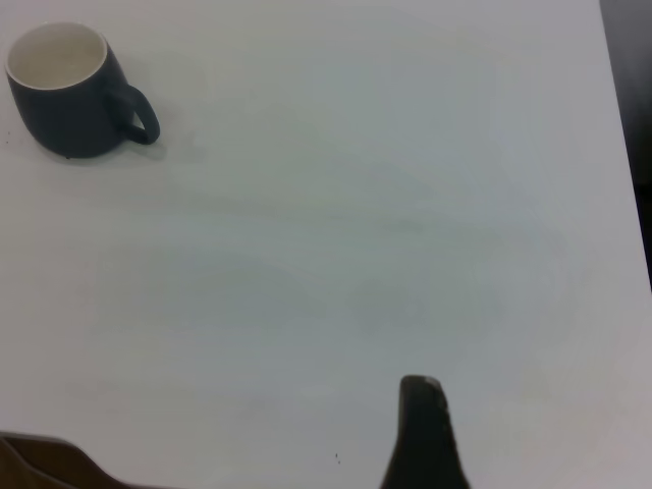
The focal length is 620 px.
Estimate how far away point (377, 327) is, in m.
0.497
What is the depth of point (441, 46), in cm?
65.3
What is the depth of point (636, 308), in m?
0.514
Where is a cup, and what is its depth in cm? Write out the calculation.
Location: (77, 104)
Edge pixels: (29, 129), (119, 66)
Span in the image = √((119 - 29)² + (129 - 66)²) = 110 px
Real span ≈ 9.4 cm
Depth = focal length × real span / span in the image = 620 × 9.4 / 110 = 53.0 cm
